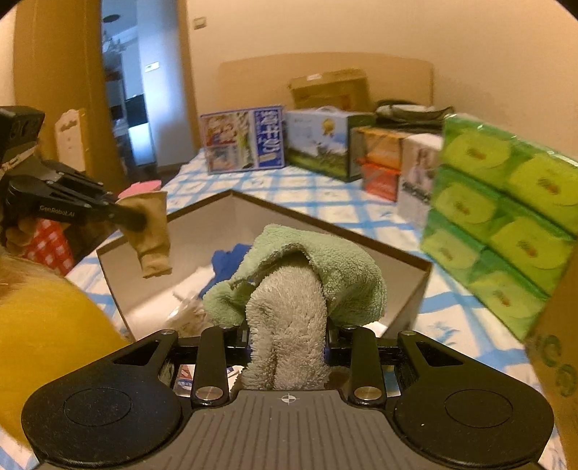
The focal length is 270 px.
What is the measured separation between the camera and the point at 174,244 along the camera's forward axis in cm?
40.1

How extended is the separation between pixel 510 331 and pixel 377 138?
0.515 meters

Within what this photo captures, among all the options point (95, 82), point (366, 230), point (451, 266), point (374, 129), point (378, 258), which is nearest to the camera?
point (378, 258)

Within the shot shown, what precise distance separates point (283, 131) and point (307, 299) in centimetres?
89.6

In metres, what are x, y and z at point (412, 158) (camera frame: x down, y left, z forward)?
(-0.157, -0.248, 0.492)

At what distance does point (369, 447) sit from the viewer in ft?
0.125

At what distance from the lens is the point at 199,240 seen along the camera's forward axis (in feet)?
1.424

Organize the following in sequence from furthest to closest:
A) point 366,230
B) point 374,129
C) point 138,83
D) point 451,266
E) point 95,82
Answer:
point 138,83 > point 95,82 > point 374,129 > point 366,230 > point 451,266

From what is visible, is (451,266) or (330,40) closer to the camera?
(451,266)

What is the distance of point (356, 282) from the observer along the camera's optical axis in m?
0.114

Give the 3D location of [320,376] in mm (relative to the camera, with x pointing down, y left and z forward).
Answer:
(52, -12, 90)

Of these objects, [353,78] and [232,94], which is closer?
[353,78]

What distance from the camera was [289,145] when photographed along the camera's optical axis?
0.919 meters

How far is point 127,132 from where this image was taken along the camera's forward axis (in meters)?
2.719

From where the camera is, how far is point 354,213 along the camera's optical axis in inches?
23.60

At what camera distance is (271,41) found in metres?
1.359

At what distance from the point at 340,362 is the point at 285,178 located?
0.783 metres

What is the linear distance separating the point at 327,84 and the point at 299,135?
2.132 feet

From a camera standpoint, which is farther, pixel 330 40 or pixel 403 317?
pixel 330 40

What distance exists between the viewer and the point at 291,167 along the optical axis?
94.4 cm

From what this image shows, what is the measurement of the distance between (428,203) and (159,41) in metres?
3.197

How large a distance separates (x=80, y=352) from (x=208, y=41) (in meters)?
1.890

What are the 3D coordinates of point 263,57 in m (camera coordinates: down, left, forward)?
(-1.076, 0.149, 1.381)
